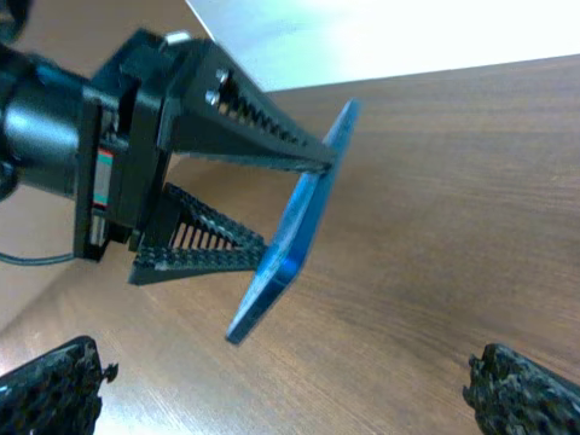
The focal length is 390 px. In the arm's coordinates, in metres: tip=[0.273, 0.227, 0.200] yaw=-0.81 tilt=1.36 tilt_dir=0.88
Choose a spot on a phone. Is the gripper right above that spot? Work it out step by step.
Phone: at (299, 224)
Going straight down, the gripper lands: below the image
Offset right in the image ≈ -0.002 m
Offset up in the image ≈ 0.066 m
Image right, in the arm's axes = (cos(yaw), sin(yaw)) = (cos(-0.81), sin(-0.81)) = (0.689, -0.724)
Image up, in the arm's axes = (-sin(yaw), cos(yaw)) = (0.724, 0.689)
Move = offset right × image right + offset up × image up = -0.002 × (0.689, -0.724) + 0.066 × (0.724, 0.689) = (0.046, 0.047) m
New position = tip + move = (0.273, 0.227) + (0.046, 0.047) = (0.319, 0.274) m
Distance to move = √(0.046² + 0.047²) = 0.066 m
Lined up (within 0.02 m)? 0.066 ≥ 0.02, so no
